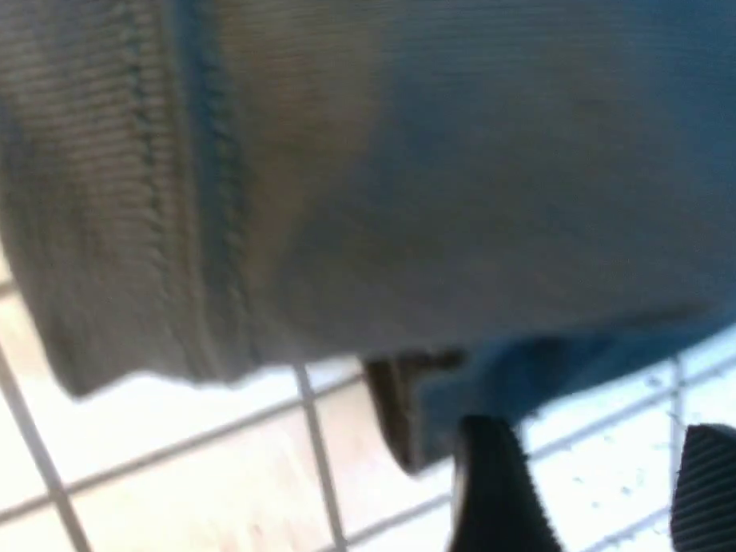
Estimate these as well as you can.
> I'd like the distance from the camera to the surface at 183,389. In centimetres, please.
About 12.9 cm.
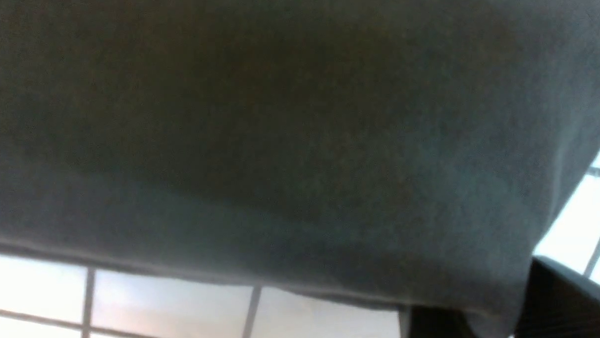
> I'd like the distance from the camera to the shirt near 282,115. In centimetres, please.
About 11.1 cm.
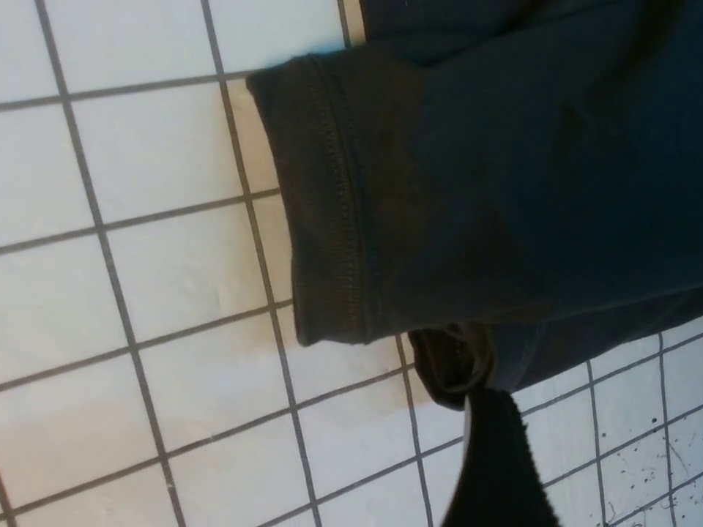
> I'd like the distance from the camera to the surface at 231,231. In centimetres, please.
About 22.7 cm.
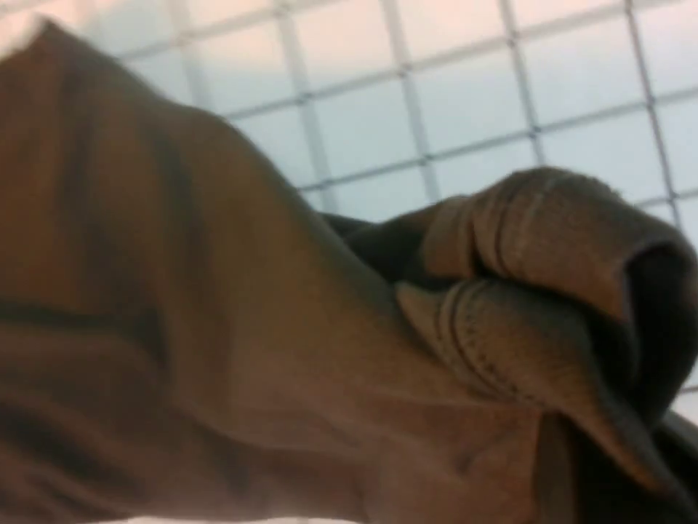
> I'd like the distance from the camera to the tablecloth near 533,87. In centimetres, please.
About 27.5 cm.
